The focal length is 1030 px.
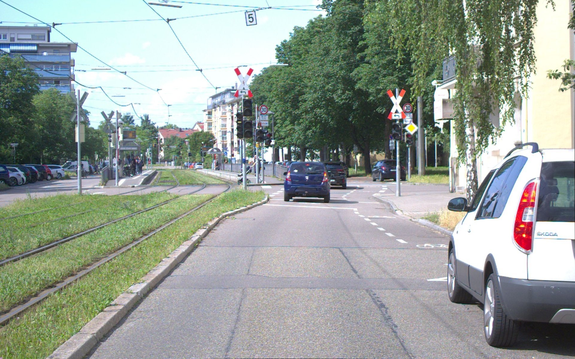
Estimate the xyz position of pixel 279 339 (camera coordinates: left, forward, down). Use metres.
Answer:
(0.05, 8.69, 1.38)

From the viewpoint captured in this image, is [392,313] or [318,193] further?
[318,193]

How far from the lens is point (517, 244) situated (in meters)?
7.85

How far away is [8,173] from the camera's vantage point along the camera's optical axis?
6791cm

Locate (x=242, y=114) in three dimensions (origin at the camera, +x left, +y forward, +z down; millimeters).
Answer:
(1769, 42141, -2497)

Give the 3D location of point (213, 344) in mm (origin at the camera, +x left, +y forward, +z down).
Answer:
(586, 8406, 1376)

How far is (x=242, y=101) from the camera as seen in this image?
42.6 m

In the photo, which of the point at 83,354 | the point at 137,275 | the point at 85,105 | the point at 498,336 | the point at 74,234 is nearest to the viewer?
the point at 83,354

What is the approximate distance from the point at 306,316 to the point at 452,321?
140 cm

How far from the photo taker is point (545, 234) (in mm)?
7733

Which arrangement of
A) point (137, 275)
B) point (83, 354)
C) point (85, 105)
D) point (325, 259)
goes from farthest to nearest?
point (85, 105) > point (325, 259) > point (137, 275) > point (83, 354)

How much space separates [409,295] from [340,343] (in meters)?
3.21

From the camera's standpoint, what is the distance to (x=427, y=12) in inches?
860

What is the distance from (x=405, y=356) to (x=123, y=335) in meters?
2.47

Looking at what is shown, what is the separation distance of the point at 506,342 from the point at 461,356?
1.23 feet

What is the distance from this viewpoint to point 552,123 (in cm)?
3062

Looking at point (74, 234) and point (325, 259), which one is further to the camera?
point (74, 234)

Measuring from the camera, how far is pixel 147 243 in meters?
18.2

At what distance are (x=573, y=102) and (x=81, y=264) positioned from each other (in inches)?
786

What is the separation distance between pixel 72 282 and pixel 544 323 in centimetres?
680

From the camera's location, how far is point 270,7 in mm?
29060

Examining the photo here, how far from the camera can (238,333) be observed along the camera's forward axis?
352 inches

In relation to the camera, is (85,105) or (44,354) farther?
(85,105)
